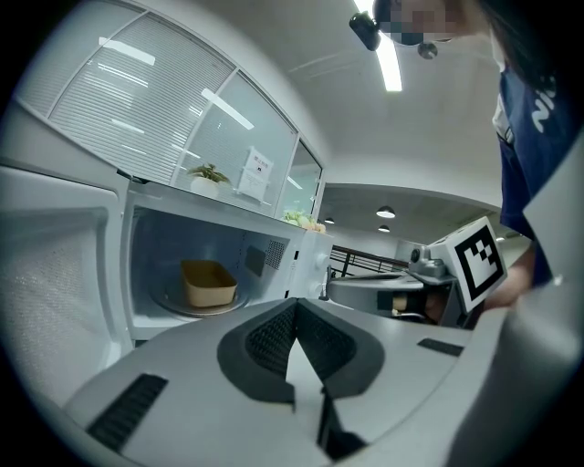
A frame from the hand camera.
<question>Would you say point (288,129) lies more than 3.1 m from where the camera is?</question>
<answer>nope</answer>
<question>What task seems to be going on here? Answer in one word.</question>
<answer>Microwaving</answer>
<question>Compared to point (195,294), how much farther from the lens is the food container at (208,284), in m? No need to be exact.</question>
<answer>0.1 m</answer>
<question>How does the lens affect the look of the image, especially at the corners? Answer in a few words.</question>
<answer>Fisheye distortion with dark corners</answer>
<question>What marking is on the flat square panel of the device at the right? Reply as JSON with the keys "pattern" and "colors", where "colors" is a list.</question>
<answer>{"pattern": "square fiducial marker", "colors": ["black", "white"]}</answer>
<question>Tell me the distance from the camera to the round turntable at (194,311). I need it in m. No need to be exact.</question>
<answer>0.2 m</answer>
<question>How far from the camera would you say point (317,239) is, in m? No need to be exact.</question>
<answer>0.3 m</answer>
